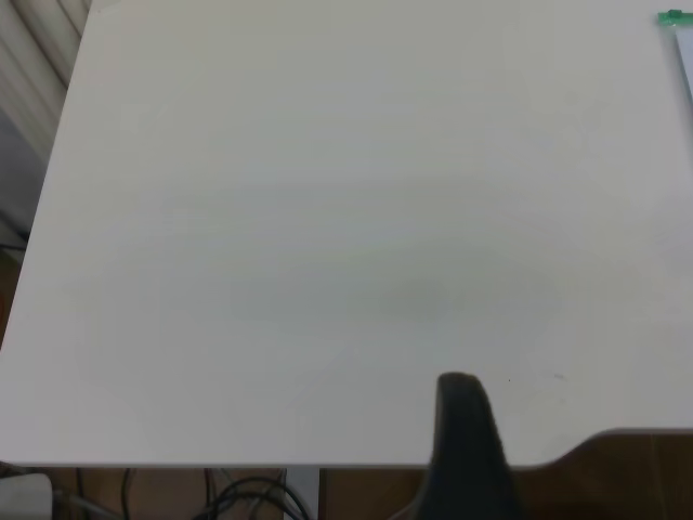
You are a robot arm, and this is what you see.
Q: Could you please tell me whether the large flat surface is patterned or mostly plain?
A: It is mostly plain, with a few tiny dark marks near the lower right.
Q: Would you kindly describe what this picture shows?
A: A mostly empty white tabletop is seen from above, with a dark gripper finger at the bottom, cables below the near edge, and a green-edged item at the upper right.
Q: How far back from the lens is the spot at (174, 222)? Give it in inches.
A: 22.0 in
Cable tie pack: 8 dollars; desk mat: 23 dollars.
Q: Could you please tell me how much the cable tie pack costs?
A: The cable tie pack costs 8 dollars.
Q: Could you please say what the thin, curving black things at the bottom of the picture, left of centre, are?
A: They are black cables.
